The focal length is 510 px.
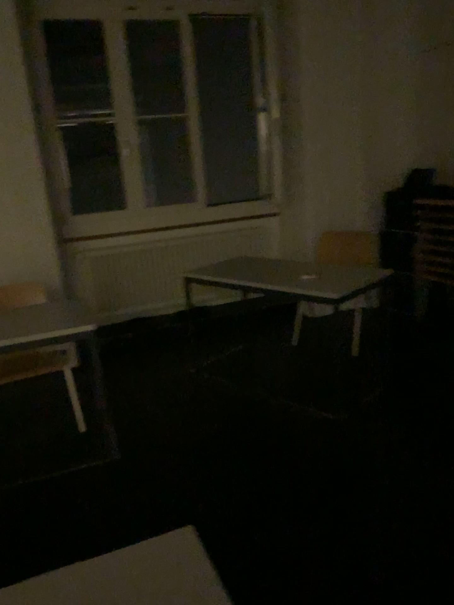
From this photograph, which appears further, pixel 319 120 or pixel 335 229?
pixel 335 229

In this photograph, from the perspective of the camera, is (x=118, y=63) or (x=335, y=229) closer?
(x=118, y=63)

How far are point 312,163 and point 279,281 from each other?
5.68 feet

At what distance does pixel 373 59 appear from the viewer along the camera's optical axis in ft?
14.0

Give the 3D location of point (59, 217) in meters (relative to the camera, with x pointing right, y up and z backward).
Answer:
(-1.33, 0.63, -4.04)

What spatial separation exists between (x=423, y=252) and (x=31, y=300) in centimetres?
274

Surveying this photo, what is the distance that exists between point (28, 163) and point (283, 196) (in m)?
2.13

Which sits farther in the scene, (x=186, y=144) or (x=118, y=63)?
(x=186, y=144)

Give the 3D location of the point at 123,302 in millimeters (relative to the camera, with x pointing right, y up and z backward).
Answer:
(-878, -57, -4316)

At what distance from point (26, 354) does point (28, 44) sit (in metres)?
2.43

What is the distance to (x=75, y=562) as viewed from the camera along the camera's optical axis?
1100mm

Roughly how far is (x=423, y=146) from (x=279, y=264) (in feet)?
6.31

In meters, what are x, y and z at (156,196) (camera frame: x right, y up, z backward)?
(-0.60, 0.86, -4.38)

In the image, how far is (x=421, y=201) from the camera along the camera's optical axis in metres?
3.64

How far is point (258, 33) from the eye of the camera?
3947 mm

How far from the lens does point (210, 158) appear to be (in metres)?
4.45

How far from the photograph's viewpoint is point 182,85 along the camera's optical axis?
4.21 metres

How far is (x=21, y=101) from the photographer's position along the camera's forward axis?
3.41 meters

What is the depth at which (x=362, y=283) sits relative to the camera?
291 centimetres

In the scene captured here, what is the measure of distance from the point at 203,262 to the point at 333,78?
1877 mm

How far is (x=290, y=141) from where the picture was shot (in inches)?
169
